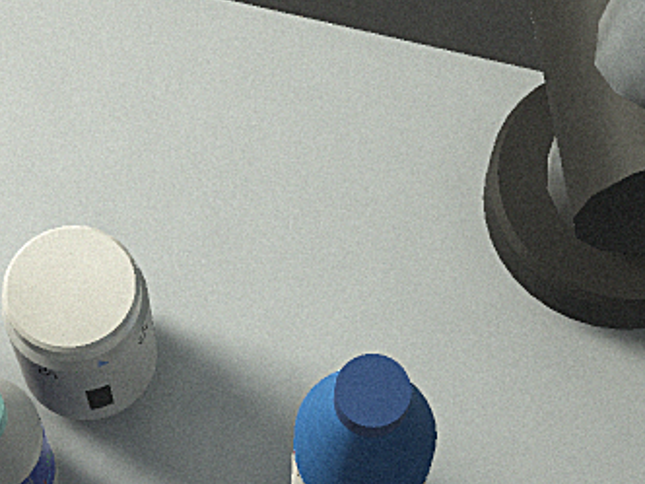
Query: How far back from the lens is the jar located at (80, 321)?
Result: About 78.2 centimetres
Query: How far away does the point at (605, 51) sit from the point where this was shot?
Result: About 75.2 centimetres
Query: i need the depth for the point at (537, 92)
Result: About 90.6 centimetres
